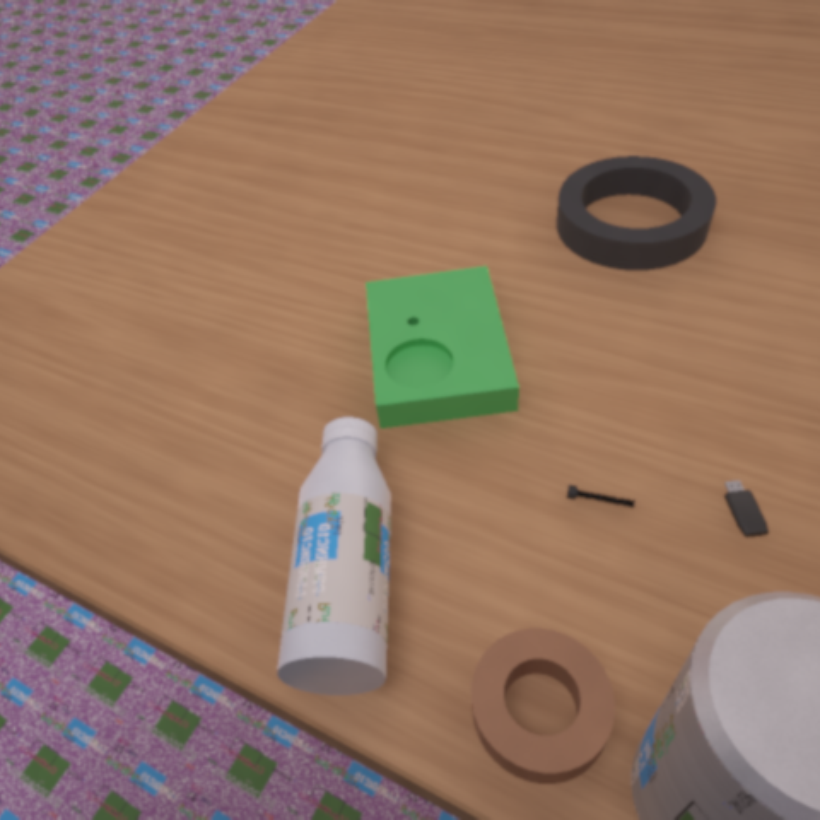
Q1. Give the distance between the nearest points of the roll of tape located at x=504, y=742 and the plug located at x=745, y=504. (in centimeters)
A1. 10.8

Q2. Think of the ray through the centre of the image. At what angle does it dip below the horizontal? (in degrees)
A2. 50

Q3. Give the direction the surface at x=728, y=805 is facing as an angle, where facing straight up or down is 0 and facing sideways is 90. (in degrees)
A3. 90

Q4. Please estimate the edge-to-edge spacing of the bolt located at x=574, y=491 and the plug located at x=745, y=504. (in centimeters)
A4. 4.6

